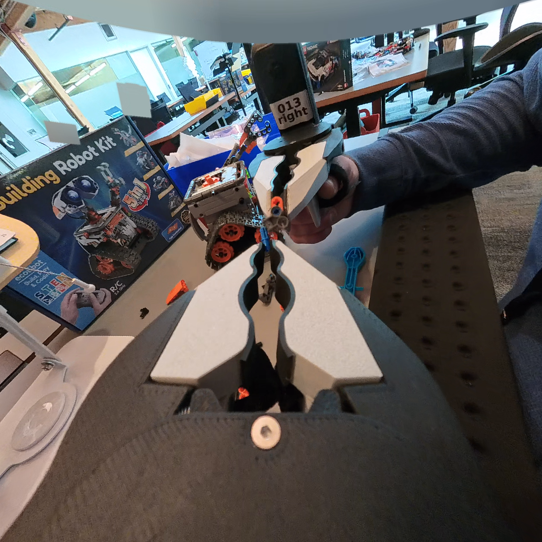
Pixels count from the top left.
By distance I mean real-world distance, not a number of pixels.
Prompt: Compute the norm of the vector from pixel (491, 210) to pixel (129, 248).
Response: Roughly 1712 mm in a straight line.

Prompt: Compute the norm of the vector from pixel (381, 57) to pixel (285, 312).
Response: Roughly 2223 mm in a straight line.

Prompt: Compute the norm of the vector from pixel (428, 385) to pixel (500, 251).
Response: Roughly 1465 mm in a straight line.

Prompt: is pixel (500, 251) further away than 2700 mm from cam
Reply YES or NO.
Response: NO

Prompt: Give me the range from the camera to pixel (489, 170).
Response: Somewhere near 289 mm.

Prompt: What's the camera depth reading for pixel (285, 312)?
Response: Close to 85 mm.

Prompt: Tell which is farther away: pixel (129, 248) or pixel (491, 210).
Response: Pixel (491, 210) is the farther one.

